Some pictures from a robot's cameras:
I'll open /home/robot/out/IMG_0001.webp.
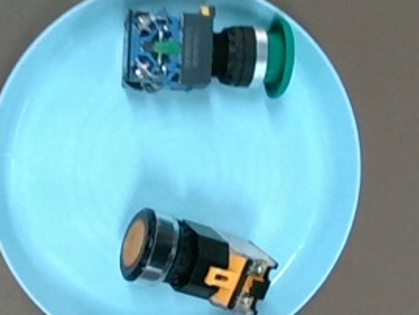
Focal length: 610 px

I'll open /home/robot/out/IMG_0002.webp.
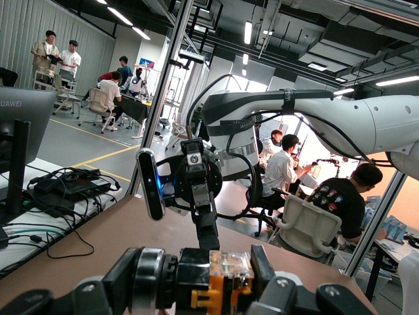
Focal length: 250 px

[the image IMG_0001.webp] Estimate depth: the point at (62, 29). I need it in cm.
27.2 cm
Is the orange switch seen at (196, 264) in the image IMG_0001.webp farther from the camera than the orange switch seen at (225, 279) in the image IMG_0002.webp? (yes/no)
Yes
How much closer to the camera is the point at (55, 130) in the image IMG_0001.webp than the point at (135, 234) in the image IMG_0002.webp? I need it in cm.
71.0 cm
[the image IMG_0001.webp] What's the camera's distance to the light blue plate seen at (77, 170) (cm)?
29.1 cm
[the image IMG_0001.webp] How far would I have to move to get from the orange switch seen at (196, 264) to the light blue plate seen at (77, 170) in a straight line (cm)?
7.5 cm
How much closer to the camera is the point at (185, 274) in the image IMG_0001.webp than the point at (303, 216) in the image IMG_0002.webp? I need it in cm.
171.9 cm
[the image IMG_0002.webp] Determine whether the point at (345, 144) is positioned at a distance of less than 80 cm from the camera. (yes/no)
Yes
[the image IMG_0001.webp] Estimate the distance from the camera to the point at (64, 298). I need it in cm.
28.6 cm
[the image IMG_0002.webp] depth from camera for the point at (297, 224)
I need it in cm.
200.8 cm
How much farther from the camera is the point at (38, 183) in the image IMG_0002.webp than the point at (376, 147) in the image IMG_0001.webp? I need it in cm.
67.2 cm
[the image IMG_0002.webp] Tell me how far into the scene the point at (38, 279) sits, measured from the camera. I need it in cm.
66.1 cm
